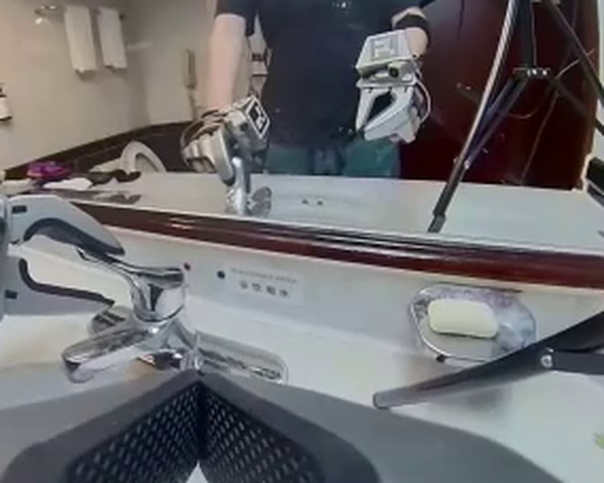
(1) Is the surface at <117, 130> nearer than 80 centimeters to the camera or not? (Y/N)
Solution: N
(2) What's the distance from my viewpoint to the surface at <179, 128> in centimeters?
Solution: 185.9
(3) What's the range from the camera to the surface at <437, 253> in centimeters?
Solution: 30.2
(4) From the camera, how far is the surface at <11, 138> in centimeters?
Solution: 100.6
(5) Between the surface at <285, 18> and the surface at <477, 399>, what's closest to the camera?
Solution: surface at <477, 399>
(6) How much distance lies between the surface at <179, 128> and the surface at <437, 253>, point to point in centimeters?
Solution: 193.9
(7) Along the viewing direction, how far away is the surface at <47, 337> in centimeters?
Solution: 34.0
